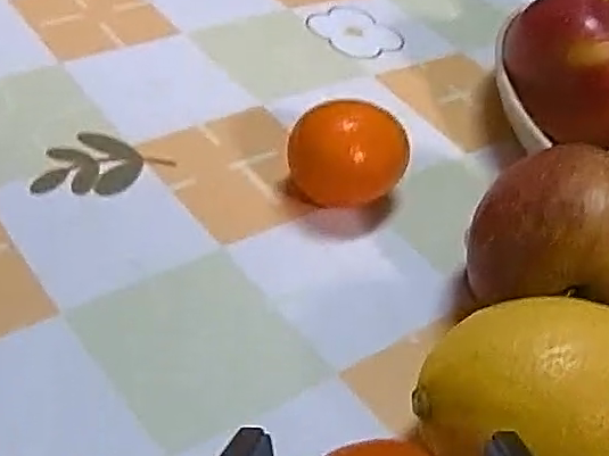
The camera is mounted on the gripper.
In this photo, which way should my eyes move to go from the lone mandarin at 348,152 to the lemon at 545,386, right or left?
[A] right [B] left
A
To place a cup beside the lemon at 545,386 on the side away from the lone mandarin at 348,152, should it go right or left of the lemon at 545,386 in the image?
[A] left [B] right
B
